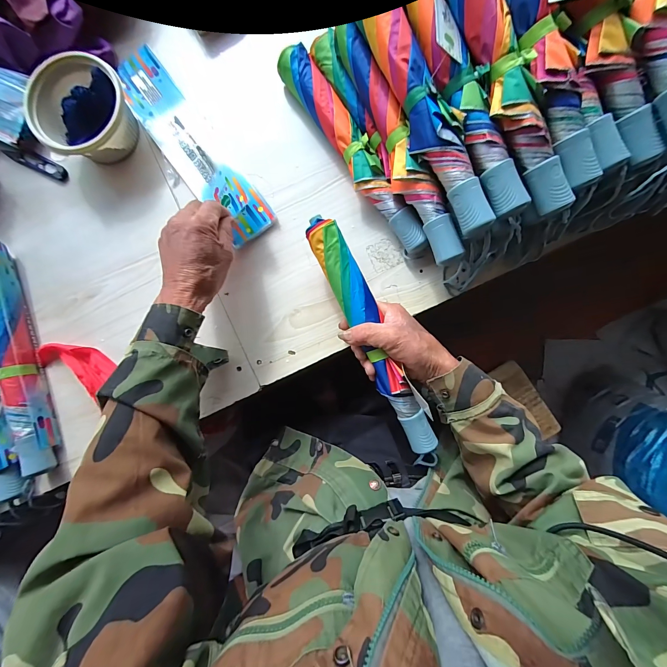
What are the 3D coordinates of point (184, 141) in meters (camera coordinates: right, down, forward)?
(-0.228, -0.293, 0.466)

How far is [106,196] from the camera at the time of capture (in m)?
0.482

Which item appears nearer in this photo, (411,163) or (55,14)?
(411,163)

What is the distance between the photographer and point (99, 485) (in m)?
0.269

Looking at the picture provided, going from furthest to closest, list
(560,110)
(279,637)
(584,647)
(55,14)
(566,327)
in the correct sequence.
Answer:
(566,327)
(55,14)
(560,110)
(279,637)
(584,647)

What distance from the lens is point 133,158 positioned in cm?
48.9

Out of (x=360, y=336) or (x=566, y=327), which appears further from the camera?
(x=566, y=327)

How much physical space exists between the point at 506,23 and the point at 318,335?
16.11 inches

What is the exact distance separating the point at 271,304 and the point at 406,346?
213 mm

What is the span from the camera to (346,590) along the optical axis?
0.246 m

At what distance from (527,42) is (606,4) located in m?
0.079

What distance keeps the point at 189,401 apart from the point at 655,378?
1.554 metres

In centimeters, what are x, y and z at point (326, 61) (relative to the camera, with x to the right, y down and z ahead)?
(-0.9, -37.8, 42.4)

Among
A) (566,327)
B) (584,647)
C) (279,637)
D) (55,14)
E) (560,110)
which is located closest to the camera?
(584,647)

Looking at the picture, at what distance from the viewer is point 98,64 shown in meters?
0.415

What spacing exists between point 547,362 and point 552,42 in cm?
111.1

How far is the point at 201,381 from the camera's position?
388 mm

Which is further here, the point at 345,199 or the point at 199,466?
the point at 345,199

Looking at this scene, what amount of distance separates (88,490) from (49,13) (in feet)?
2.061

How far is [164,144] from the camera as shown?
465 mm

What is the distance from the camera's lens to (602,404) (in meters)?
1.027

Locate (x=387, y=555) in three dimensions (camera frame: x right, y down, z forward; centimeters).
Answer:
(4.6, 18.9, 25.9)

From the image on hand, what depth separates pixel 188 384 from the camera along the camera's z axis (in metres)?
0.339
